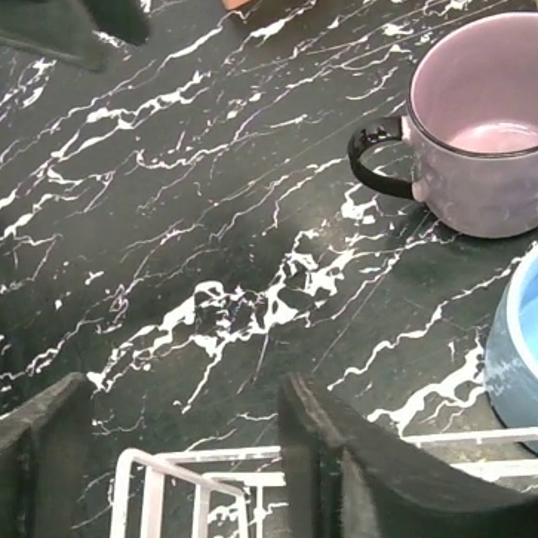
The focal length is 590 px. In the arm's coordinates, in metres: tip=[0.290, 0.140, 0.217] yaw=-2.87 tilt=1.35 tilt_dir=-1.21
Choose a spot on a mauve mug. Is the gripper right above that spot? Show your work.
Mauve mug: at (507, 97)
Going straight down, the gripper lands at: (331, 497)
Gap right in the picture ≈ 0.129 m
Gap up in the picture ≈ 0.199 m
Picture right, in the arm's axes = (cos(yaw), sin(yaw)) = (cos(-2.87), sin(-2.87)) = (-0.963, -0.268)
Picture up, in the arm's axes = (-sin(yaw), cos(yaw)) = (0.268, -0.963)
Move = gap right · picture right + gap up · picture up = 0.129 · (-0.963, -0.268) + 0.199 · (0.268, -0.963) = (-0.071, -0.226) m
Goal = tip + move = (0.290, 0.140) + (-0.071, -0.226) = (0.219, -0.086) m
Length of the move = √((-0.071)² + (-0.226)²) = 0.237 m
Lined up (within 0.02 m)? 0.237 ≥ 0.02, so no
